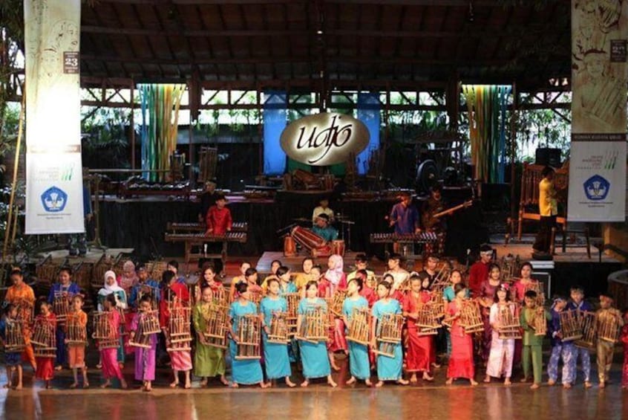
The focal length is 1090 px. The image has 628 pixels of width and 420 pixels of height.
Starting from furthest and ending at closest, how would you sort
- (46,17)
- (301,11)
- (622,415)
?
(301,11), (46,17), (622,415)

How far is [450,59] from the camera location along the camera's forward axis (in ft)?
74.1

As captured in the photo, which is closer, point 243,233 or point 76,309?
point 76,309

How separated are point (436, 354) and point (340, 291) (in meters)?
1.48

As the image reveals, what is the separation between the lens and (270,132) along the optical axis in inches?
899

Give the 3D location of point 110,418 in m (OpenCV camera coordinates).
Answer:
(-1.99, 2.04, 10.65)

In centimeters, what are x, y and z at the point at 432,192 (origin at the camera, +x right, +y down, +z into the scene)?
(190, -29, 1742)

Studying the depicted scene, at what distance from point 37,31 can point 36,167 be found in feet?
5.17

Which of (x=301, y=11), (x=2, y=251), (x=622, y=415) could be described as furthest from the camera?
(x=301, y=11)

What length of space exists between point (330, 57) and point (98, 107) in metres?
5.06

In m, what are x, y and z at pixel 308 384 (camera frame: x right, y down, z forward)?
(-0.06, 1.91, 11.91)

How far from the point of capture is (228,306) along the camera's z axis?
11906mm

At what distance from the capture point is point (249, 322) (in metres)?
11.7

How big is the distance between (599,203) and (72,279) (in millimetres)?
6507

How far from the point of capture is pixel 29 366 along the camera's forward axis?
12898mm

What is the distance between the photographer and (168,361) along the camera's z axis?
42.7 ft

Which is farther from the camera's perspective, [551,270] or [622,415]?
[551,270]

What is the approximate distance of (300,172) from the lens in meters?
19.2

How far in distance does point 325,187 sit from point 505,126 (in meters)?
5.57

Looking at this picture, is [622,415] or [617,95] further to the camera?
[617,95]

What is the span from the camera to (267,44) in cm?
2259

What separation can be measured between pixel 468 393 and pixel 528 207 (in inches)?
313

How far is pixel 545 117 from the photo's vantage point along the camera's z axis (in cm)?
2419
